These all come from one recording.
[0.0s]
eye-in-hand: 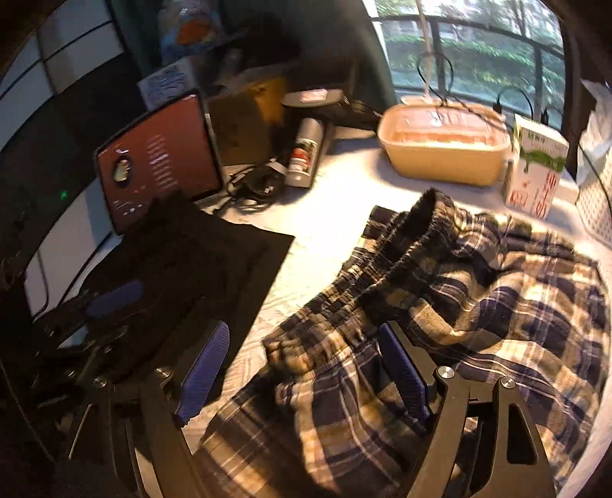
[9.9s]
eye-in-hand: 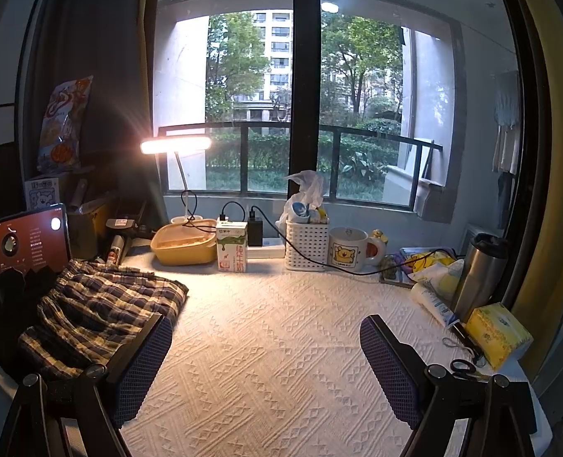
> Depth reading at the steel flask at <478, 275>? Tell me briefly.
About 35.0cm from the camera.
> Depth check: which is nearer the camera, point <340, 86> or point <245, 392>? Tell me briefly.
That's point <245, 392>.
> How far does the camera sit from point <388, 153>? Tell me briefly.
The depth is 207.1cm.
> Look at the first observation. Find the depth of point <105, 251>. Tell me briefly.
Roughly 35.4cm.
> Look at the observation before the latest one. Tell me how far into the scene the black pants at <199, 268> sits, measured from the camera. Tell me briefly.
Roughly 21.1cm from the viewpoint.
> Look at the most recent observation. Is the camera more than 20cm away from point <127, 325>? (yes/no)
yes
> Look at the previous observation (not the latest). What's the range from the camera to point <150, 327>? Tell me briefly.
It's roughly 19.1cm from the lens.
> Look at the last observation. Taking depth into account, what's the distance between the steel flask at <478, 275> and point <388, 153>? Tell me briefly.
~197.1cm
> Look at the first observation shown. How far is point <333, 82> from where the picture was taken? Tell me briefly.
25.0cm or so.
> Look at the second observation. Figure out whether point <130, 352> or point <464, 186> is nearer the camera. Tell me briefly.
point <130, 352>
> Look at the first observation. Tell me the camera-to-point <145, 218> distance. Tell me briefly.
Approximately 29.3cm.
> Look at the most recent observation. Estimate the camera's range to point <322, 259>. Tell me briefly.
The camera is 56.7cm from point <322, 259>.
